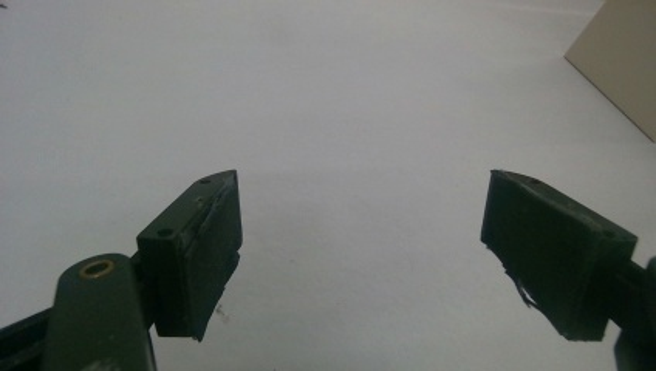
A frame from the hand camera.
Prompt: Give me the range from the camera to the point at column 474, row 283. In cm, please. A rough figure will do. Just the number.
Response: 17

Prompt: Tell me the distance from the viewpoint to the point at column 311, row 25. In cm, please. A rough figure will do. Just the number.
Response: 31

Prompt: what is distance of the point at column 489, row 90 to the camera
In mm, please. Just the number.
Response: 288

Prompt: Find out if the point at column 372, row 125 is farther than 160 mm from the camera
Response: yes

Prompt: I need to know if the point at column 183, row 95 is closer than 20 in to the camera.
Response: yes

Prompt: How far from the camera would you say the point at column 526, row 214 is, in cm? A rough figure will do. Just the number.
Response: 8

